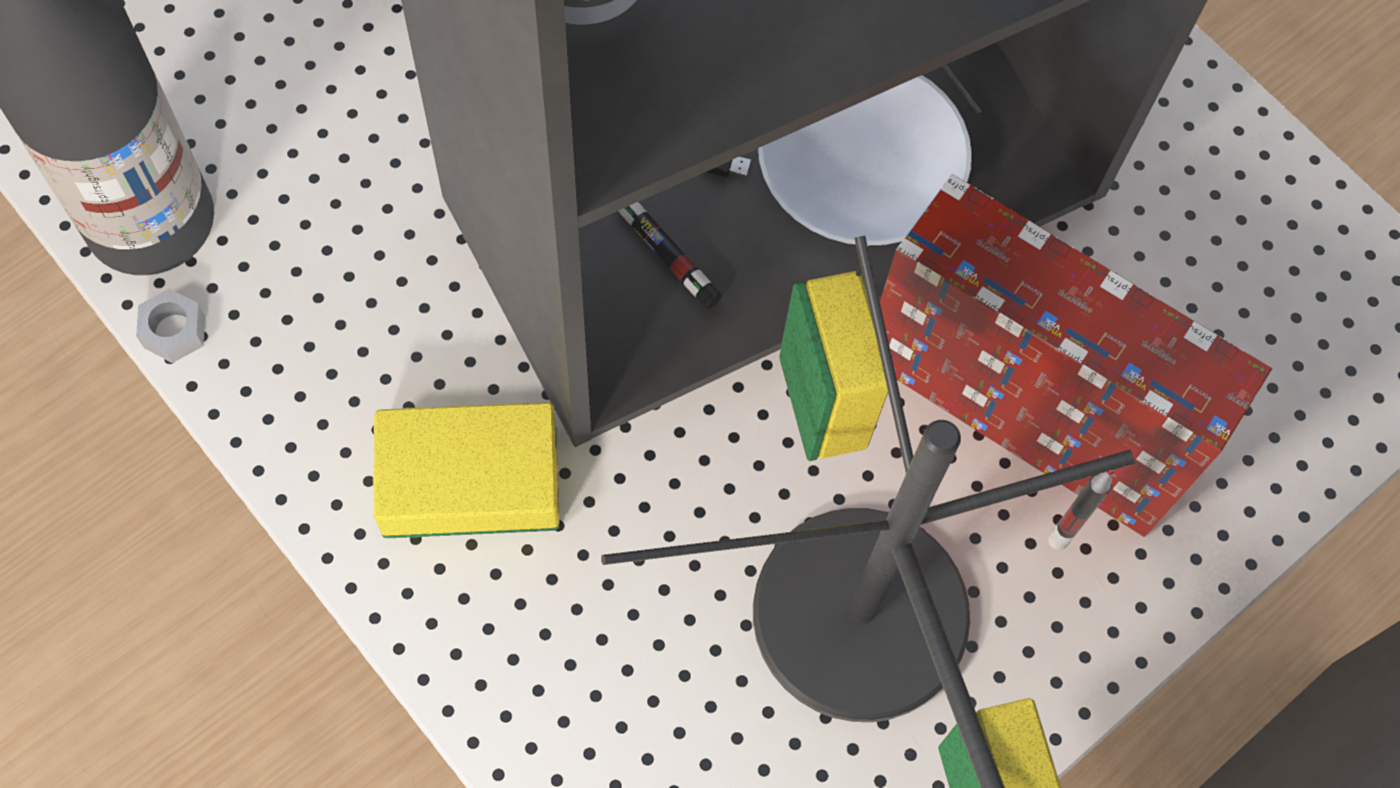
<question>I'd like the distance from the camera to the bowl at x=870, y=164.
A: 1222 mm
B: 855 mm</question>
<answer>A</answer>
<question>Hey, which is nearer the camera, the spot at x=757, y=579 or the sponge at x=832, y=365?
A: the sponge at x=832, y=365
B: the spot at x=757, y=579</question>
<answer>A</answer>
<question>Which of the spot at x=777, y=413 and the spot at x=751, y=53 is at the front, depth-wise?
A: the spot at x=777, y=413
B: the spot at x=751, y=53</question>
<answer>B</answer>
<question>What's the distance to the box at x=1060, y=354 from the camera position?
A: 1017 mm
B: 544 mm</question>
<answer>A</answer>
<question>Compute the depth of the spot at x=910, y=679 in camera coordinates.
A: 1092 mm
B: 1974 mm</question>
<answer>A</answer>
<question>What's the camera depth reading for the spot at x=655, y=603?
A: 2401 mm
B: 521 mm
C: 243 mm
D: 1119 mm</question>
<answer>D</answer>
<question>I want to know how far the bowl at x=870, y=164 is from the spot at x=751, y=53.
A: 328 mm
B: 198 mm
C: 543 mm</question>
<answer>A</answer>
